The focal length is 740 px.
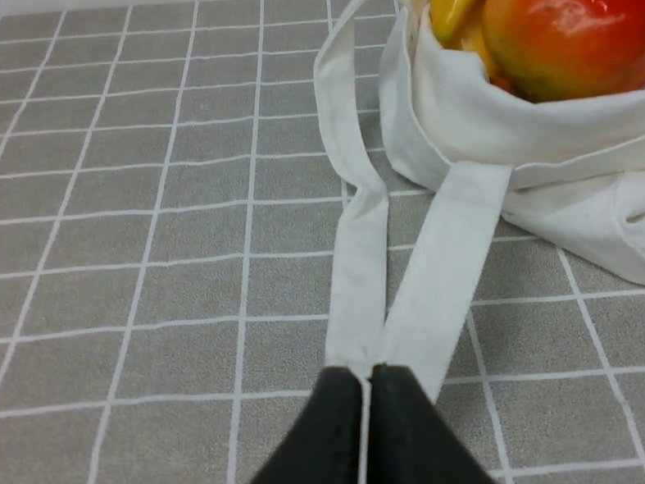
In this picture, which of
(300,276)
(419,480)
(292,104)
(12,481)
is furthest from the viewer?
(292,104)

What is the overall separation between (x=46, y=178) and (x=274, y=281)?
0.152 meters

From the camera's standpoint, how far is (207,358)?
0.986ft

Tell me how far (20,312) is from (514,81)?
0.235 m

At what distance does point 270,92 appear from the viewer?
447 millimetres

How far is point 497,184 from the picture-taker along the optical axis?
11.42 inches

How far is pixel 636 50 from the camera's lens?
11.36 inches

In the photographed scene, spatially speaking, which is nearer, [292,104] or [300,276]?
[300,276]

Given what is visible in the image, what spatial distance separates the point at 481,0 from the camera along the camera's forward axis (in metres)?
0.328

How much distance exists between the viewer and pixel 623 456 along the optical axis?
0.252 meters

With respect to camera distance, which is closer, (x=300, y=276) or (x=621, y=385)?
(x=621, y=385)

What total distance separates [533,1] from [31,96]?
1.021 ft

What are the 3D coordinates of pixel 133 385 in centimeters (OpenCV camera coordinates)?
(-7.4, 5.6, 29.4)

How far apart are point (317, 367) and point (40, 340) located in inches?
4.64

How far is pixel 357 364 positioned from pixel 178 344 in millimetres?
75

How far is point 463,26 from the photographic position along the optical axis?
0.332 metres

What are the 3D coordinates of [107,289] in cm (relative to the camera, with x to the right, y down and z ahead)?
(-9.5, 2.1, 33.4)

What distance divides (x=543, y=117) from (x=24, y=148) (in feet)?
0.936

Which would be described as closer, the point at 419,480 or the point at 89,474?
the point at 419,480

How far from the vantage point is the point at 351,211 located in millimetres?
351

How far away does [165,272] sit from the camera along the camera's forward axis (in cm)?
33.9

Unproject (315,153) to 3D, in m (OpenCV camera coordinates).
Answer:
(-0.003, -0.047, 0.395)

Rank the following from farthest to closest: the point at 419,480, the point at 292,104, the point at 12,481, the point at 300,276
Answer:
the point at 292,104 > the point at 300,276 > the point at 12,481 > the point at 419,480
